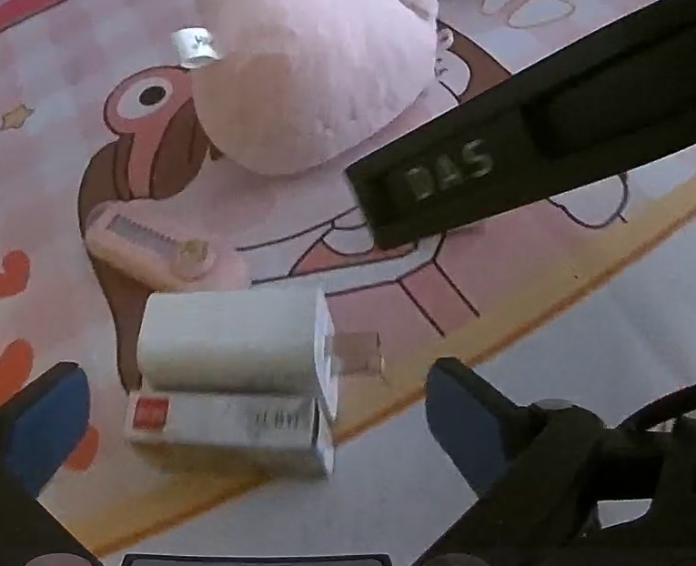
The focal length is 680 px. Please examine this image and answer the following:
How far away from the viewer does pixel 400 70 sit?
0.25 m

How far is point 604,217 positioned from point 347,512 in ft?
0.45

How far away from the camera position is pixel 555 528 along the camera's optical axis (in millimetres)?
77

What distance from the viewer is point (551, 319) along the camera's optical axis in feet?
0.72

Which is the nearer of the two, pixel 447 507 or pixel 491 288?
pixel 447 507

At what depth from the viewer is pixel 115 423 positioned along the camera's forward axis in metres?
0.22

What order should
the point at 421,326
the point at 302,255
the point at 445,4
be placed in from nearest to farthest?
1. the point at 421,326
2. the point at 302,255
3. the point at 445,4

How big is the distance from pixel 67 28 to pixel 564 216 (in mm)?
308

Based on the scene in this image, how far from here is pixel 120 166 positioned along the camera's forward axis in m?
0.29

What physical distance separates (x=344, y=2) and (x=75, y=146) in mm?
153

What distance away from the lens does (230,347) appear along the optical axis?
0.592 ft

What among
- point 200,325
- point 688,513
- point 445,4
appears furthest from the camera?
point 445,4

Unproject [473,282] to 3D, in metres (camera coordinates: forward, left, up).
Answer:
(0.231, -0.043, 0.000)

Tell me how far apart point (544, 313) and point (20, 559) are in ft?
0.61

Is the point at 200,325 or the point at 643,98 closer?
the point at 643,98

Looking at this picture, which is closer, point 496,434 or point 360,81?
point 496,434

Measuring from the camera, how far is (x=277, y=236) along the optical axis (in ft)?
0.83

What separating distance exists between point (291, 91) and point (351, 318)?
0.08 metres

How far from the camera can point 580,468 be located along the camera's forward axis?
0.280 feet

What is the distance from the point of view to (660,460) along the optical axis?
0.285ft

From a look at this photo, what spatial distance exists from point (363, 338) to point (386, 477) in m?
0.05

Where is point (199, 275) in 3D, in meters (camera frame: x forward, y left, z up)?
(0.227, 0.050, 0.002)

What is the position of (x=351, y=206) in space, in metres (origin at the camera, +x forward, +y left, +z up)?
(0.257, -0.001, 0.029)
